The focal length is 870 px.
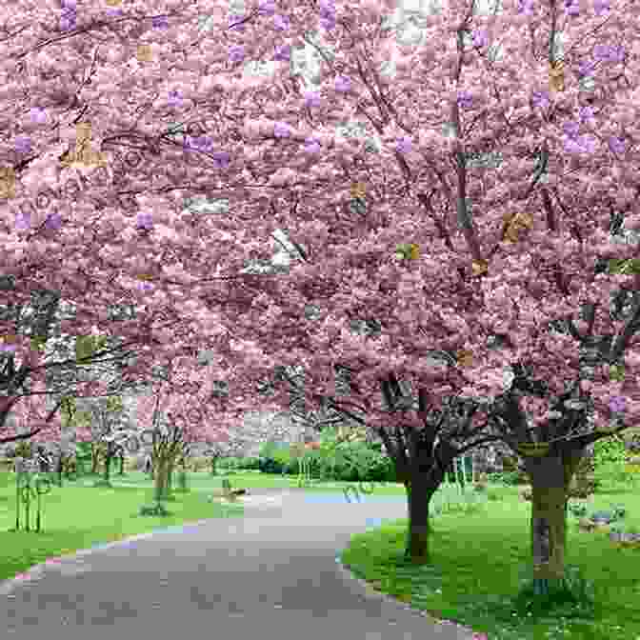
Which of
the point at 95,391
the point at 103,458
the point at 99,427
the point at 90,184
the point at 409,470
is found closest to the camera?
the point at 90,184

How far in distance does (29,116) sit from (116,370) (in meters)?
6.62

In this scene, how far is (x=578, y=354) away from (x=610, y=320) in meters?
1.42

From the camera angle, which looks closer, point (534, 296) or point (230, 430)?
point (534, 296)

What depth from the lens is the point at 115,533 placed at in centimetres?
2494

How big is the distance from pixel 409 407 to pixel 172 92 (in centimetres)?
755

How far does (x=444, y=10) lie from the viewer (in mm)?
11734

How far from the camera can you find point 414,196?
40.8 feet

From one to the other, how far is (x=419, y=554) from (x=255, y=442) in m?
53.2

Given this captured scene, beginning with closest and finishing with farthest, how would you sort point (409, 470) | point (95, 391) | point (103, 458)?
point (95, 391) < point (409, 470) < point (103, 458)

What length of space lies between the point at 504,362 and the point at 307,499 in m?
38.3

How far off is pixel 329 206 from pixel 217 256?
241cm

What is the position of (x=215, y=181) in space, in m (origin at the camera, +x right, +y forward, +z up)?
(-1.32, 11.02, 1.75)

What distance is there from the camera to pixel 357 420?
16.6m

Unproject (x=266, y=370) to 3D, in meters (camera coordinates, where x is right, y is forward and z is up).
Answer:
(-0.80, 12.95, -0.74)

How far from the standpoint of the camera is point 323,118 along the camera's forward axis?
12477mm

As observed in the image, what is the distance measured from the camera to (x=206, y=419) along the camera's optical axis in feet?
66.5

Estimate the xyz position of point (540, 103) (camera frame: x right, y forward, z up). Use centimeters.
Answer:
(265, 1049, 261)

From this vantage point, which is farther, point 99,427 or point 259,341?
point 99,427

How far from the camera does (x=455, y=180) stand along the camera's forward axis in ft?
43.3

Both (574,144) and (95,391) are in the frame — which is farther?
(95,391)

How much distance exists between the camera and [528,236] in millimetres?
12195

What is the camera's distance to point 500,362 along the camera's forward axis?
10484mm
